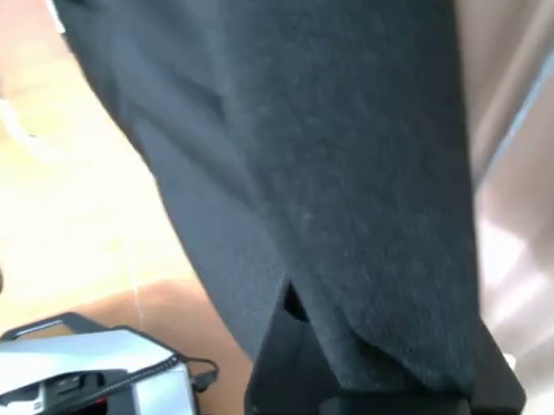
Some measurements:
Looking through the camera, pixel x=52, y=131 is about 1631 mm away.
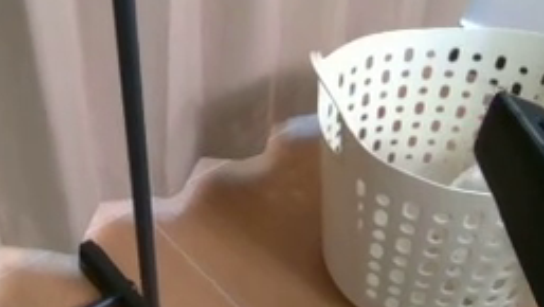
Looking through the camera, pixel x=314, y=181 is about 1305 mm away.
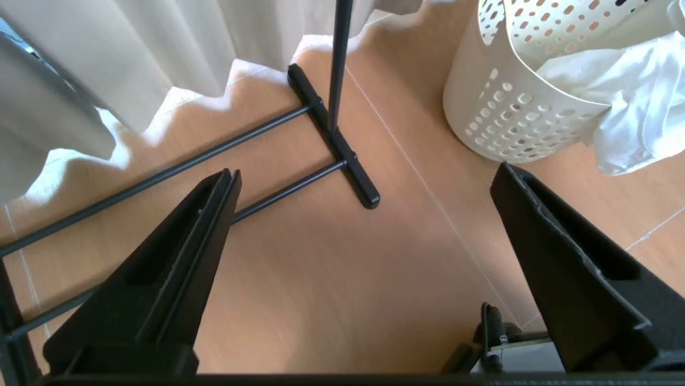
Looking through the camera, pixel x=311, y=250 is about 768 mm away.
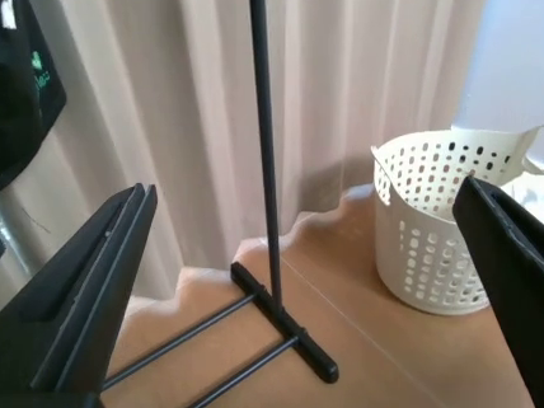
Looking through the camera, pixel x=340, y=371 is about 913 mm away.
